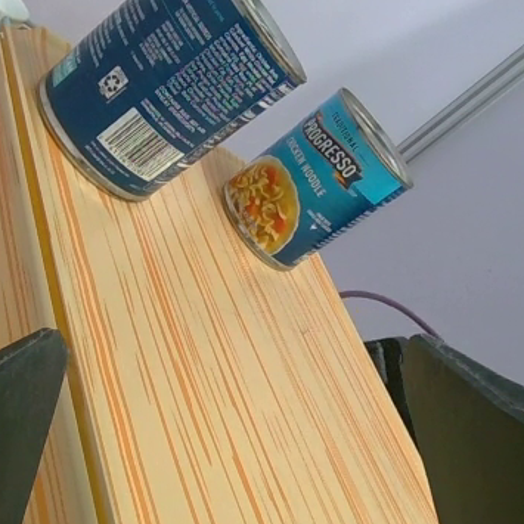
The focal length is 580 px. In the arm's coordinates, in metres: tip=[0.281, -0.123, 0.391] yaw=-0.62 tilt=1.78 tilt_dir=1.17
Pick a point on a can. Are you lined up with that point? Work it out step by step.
Can: at (189, 59)
Spot straight below the gripper: (65, 467)
Offset right in the picture ≈ -0.040 m, after correcting for the viewing angle (in raw pixels, the point is right of the landing spot)
Offset up in the picture ≈ 0.154 m
Picture right, in the arm's axes = (cos(yaw), sin(yaw)) = (cos(-0.62), sin(-0.62)) = (0.814, -0.581)
Picture up, in the arm's axes = (-sin(yaw), cos(yaw)) = (0.581, 0.814)
Move = offset right × picture right + offset up × picture up = -0.040 × (0.814, -0.581) + 0.154 × (0.581, 0.814) = (0.057, 0.149) m
Target = tip + move = (0.281, -0.123) + (0.057, 0.149) = (0.338, 0.026) m
Length of the move = √(0.057² + 0.149²) = 0.160 m
Lined up (within 0.02 m)? 0.160 ≥ 0.02, so no
